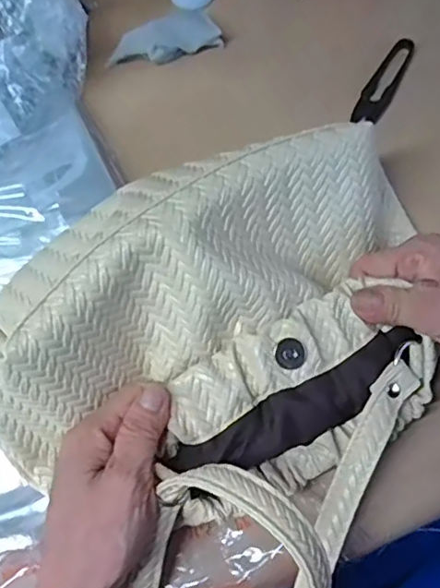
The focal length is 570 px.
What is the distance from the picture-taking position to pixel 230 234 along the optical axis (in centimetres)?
31.7

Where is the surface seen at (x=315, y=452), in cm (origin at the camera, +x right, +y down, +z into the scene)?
(5.4, 9.0, 32.3)

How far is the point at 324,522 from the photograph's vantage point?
1.001 ft

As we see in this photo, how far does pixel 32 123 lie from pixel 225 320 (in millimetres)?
247

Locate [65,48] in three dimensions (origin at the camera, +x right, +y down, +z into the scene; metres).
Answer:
(-0.123, -0.195, 0.452)

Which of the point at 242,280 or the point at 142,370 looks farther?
the point at 142,370

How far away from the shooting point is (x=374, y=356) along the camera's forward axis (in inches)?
12.78

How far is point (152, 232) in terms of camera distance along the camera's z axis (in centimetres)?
29.1

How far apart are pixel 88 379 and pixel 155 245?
0.277 ft

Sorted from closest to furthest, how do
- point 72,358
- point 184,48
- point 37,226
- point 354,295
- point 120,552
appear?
point 120,552 < point 72,358 < point 354,295 < point 37,226 < point 184,48

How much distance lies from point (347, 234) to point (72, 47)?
26.9 cm

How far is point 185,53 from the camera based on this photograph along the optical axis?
502 mm

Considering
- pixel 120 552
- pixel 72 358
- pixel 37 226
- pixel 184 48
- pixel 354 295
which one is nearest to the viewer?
pixel 120 552

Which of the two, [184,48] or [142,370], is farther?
[184,48]

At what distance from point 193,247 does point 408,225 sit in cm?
18.6

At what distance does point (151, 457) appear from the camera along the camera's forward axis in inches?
11.36

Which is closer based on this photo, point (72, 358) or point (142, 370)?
point (72, 358)

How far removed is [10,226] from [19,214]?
0.012 meters

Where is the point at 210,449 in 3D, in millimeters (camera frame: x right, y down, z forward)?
(-5, 86, 314)

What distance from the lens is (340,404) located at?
0.318m

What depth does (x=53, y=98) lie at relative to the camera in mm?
451

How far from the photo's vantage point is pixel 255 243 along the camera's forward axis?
331 mm

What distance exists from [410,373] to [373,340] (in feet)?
0.092
